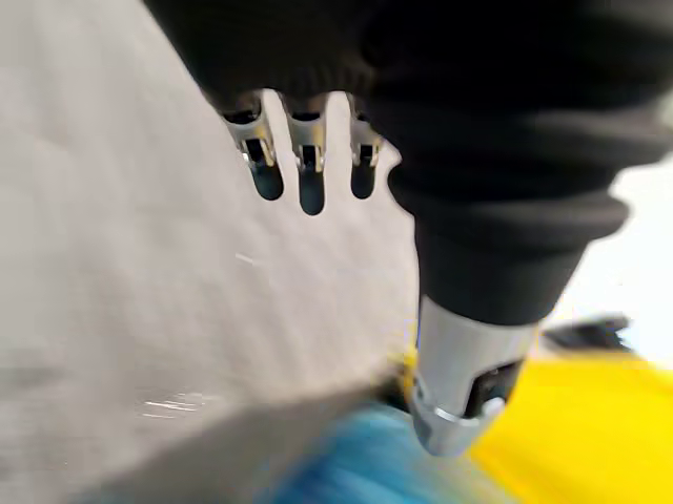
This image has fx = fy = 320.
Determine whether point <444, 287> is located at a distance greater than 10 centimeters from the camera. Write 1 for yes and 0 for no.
0
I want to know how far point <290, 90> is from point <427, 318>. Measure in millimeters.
59 millimeters.
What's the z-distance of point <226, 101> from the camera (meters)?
0.067 meters.
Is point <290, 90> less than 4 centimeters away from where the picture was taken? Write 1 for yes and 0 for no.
0
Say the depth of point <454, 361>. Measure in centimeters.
7.7 centimeters.
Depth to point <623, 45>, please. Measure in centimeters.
3.6 centimeters.
